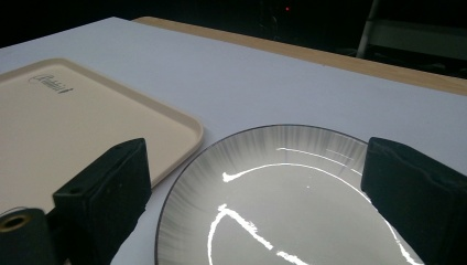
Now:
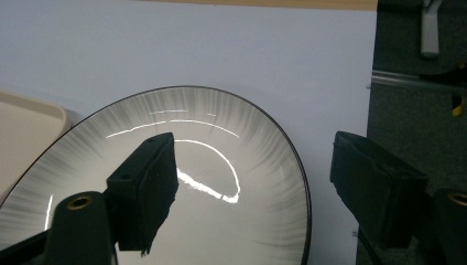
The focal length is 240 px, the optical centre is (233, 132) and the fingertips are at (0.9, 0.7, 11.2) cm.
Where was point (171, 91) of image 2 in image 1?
[309, 129]
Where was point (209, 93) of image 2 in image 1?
[346, 140]
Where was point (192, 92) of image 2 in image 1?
[328, 135]
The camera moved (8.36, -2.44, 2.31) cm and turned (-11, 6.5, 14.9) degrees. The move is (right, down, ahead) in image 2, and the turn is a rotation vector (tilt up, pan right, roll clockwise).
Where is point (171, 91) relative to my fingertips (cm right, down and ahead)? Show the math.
Match in image 1: (309, 129)
Lens distortion: small
Without the rotation = (309, 129) rotated by (11, -6.5, -14.9) degrees = (273, 67)
Parallax in x = 273 − 171 = 102 px
Pixels from centre = 273 − 233 = 40 px
Depth = (focal length × move right − pixels from centre × move ahead) ÷ parallax = (240 × 8.36 − 40 × 2.31) ÷ 102 = (2006.4 − 92.4) ÷ 102 = 1914 ÷ 102 = 18.8 cm
Right of the camera = (x − centre x) × depth ÷ focal length = (171 − 233) × 18.8 ÷ 240 = -4.9 cm
Down from the camera = (y − centre y) × depth ÷ focal length = (91 − 132) × 18.8 ÷ 240 = -3.2 cm
From the fingertips = (right, down, depth) − fingertips = (-4.9, -3.2, 18.8) − (0.9, 0.7, 11.2) = (-5.8, -3.9, 7.6) cm
Would closing now pinch that exact spot? no
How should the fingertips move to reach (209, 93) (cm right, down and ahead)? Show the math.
Match in image 1: (346, 140)
Lens distortion: small
Without the rotation = (346, 140) rotated by (11, -6.5, -14.9) degrees = (309, 69)
Parallax in x = 309 − 209 = 100 px
Pixels from centre = 309 − 233 = 76 px
Depth = (focal length × move right − pixels from centre × move ahead) ÷ parallax = (240 × 8.36 − 76 × 2.31) ÷ 100 = (2006.4 − 175.56) ÷ 100 = 1830.84 ÷ 100 = 18.3 cm
Right of the camera = (x − centre x) × depth ÷ focal length = (209 − 233) × 18.3 ÷ 240 = -1.8 cm
Down from the camera = (y − centre y) × depth ÷ focal length = (93 − 132) × 18.3 ÷ 240 = -3.0 cm
From the fingertips = (right, down, depth) − fingertips = (-1.8, -3.0, 18.3) − (0.9, 0.7, 11.2) = (-2.7, -3.7, 7.1) cm
Would closing now pinch that exact spot? no
